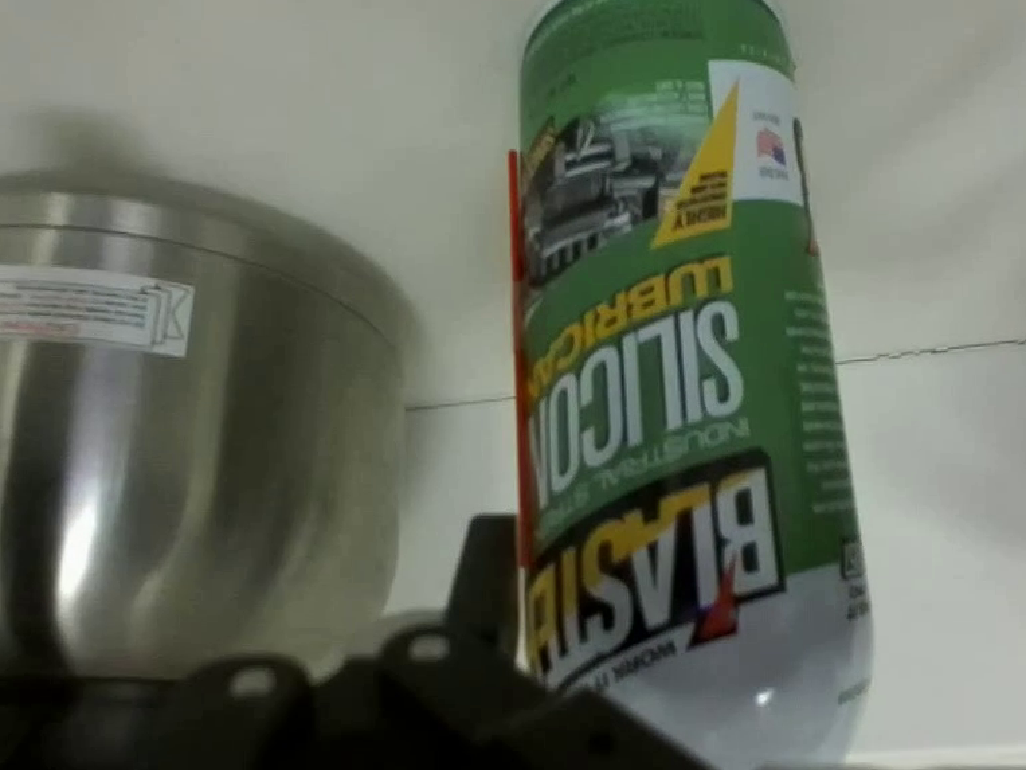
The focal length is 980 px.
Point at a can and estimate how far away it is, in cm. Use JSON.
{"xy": [692, 548], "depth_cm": 16.2}
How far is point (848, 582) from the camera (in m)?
0.17
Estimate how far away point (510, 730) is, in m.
0.09
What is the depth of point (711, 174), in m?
0.19
